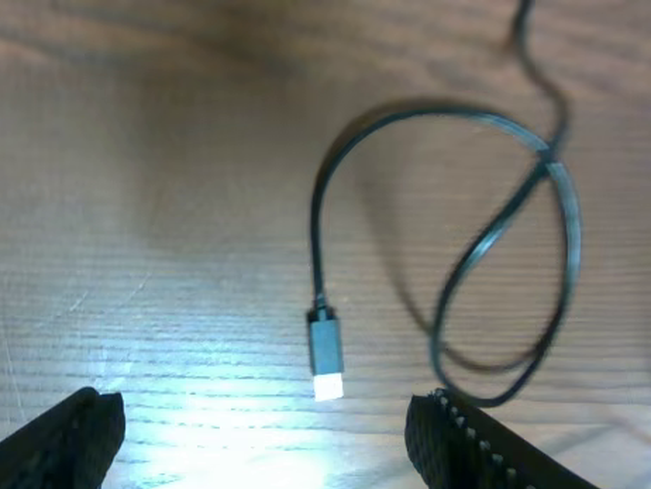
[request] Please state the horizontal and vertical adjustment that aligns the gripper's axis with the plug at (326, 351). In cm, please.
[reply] right by 2.8 centimetres, down by 6.6 centimetres
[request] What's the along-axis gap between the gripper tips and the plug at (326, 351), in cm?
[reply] 10.6 centimetres
